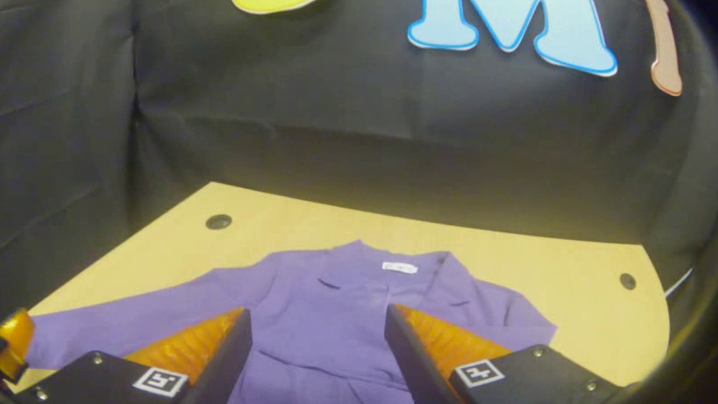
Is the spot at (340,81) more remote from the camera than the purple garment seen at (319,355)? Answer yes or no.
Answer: yes
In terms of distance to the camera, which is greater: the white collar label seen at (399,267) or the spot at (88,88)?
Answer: the spot at (88,88)
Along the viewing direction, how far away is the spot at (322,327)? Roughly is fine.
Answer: about 0.32 m
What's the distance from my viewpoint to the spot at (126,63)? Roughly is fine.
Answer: about 0.56 m
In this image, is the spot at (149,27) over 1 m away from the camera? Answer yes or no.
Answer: no
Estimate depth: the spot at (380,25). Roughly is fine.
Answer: about 0.39 m
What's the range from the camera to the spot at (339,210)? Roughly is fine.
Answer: about 0.58 m
